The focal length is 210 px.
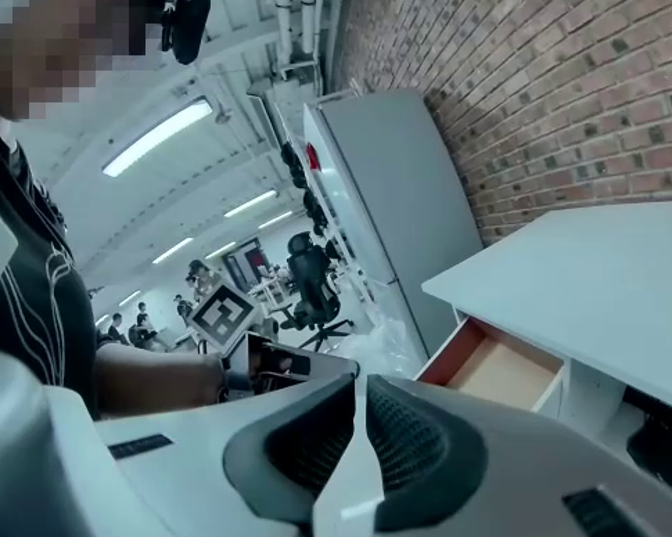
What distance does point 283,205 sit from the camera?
4.190 m

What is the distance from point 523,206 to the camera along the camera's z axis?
664 millimetres

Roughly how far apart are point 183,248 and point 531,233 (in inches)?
212.73

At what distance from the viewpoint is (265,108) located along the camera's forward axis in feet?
6.456

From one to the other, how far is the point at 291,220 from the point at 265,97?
8.642 feet

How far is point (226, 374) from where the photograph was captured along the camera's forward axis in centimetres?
17.4

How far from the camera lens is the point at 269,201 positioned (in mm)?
4134

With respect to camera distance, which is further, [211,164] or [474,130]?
[211,164]

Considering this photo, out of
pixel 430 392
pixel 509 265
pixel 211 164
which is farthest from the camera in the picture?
pixel 211 164

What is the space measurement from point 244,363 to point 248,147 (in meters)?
3.688

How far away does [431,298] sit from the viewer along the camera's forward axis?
0.945 metres

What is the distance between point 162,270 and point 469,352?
18.540 ft

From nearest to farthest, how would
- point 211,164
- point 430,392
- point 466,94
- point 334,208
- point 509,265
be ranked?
point 430,392
point 509,265
point 466,94
point 334,208
point 211,164

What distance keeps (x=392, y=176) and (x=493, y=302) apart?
2.390 ft

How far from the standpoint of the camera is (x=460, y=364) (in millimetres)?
512

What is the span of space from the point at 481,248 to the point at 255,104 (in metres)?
2.592

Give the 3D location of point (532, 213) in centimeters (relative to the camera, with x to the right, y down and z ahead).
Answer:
(80.2, -22.9, 62.9)

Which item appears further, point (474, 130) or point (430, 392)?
point (474, 130)

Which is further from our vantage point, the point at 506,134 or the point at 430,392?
the point at 506,134

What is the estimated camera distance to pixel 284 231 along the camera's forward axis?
170.78 inches

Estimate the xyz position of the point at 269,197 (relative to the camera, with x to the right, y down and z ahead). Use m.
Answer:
(-1.393, -1.475, 4.142)

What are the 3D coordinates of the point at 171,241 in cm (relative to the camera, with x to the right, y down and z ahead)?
(-364.8, -59.0, 399.3)

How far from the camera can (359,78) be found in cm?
134.4
